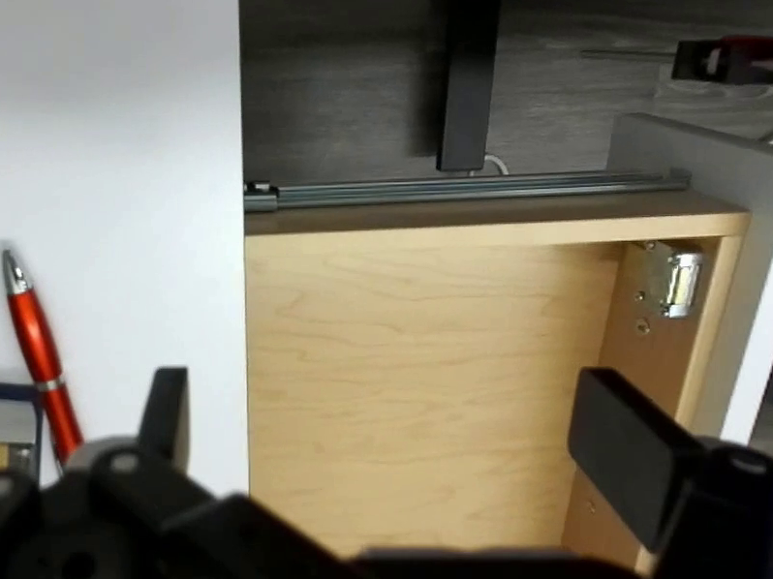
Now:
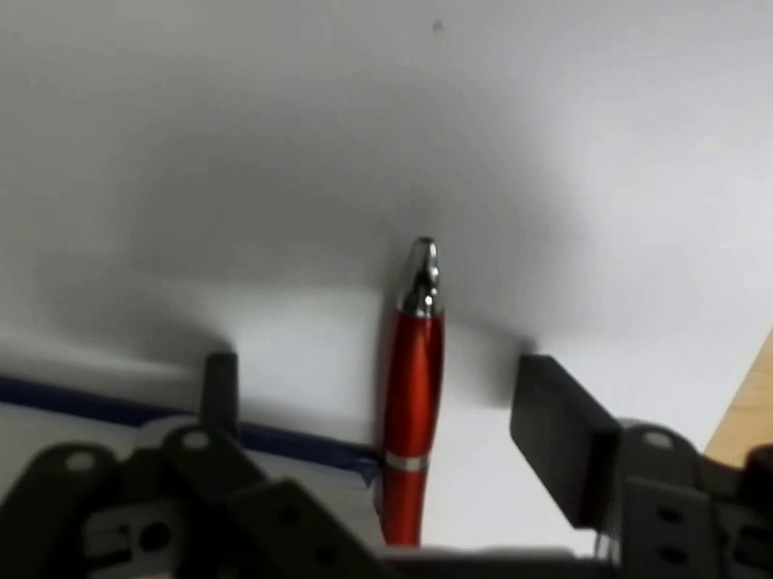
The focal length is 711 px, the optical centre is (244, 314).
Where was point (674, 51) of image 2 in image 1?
[110, 135]
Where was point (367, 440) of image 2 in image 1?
[32, 379]
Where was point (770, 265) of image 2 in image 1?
[222, 239]
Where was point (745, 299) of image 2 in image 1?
[219, 261]
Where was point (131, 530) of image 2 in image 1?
on the gripper
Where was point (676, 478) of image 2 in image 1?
on the gripper
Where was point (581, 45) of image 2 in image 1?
[60, 138]
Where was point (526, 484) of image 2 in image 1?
[144, 396]
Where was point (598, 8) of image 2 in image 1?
[60, 119]
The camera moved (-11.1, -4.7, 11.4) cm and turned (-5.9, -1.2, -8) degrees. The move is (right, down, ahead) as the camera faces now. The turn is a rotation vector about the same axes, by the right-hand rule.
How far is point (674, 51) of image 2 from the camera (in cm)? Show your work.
In image 1: (110, 135)
Lens distortion: small
Without the rotation = (110, 135) rotated by (5.9, 1.2, 8) degrees = (153, 39)
Disparity in x = 153 - 674 = -521 px
Pixels from centre = 153 - 244 = -91 px
Depth = (focal length · move right - pixels from centre · move ahead) / disparity = (711 · (-11.1) - (-91) · 11.4) / (-521) = (-7892.1 - (-1037.4)) / (-521) = -6854.7 / (-521) = 13.2 cm
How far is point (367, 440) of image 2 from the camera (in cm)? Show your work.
In image 1: (32, 379)
Lens distortion: small
Without the rotation = (32, 379) rotated by (5.9, 1.2, 8) degrees = (47, 277)
Disparity in x = 47 - 367 = -320 px
Pixels from centre = 47 - 244 = -197 px
Depth = (focal length · move right - pixels from centre · move ahead) / disparity = (711 · (-11.1) - (-197) · 11.4) / (-320) = (-7892.1 - (-2245.8)) / (-320) = -5646.3 / (-320) = 17.6 cm
